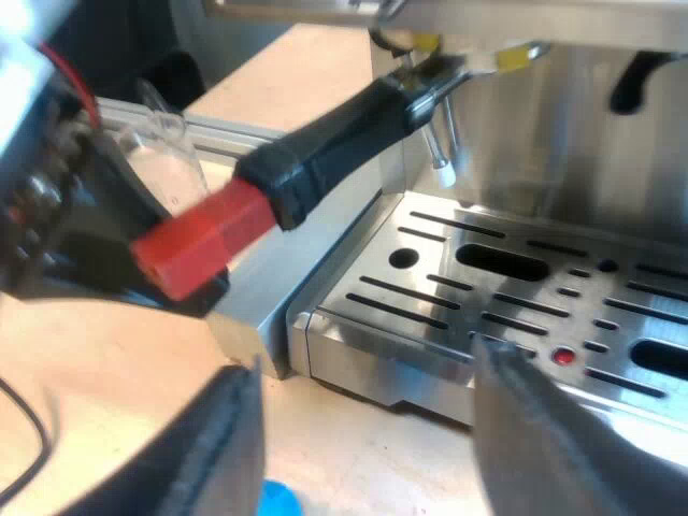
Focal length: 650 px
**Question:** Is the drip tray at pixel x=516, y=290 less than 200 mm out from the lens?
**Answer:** No

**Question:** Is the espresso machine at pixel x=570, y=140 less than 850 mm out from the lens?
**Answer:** Yes

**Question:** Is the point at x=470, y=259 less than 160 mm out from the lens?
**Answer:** No

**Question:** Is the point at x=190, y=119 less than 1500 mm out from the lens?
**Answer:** Yes

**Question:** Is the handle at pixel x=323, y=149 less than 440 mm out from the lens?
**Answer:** Yes

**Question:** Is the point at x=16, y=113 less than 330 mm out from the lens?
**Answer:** Yes

